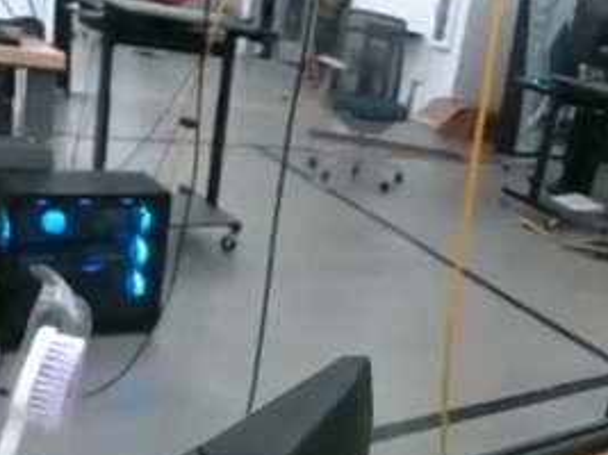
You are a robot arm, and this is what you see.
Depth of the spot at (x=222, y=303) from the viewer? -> Approximately 282.4 centimetres.
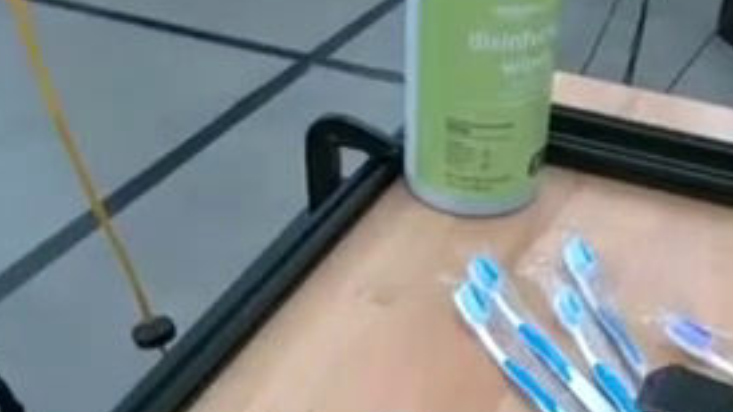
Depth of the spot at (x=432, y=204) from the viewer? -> Approximately 65.3 centimetres.
